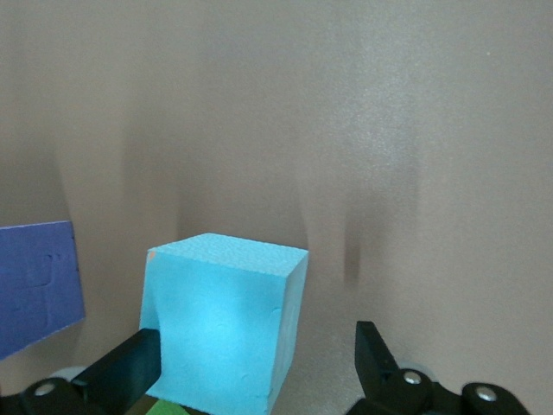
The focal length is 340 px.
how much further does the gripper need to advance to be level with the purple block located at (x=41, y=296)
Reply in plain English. Projected onto the approach axis, the distance from the fingertips to the purple block located at (x=41, y=296) comes to 1.6cm.
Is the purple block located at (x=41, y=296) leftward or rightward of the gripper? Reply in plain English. To bring the tool in line with the purple block located at (x=41, y=296), nudge it left.
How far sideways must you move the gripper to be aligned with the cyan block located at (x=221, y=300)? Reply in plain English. The left-right offset of the cyan block located at (x=221, y=300) with respect to the end effector is 1.2cm left.
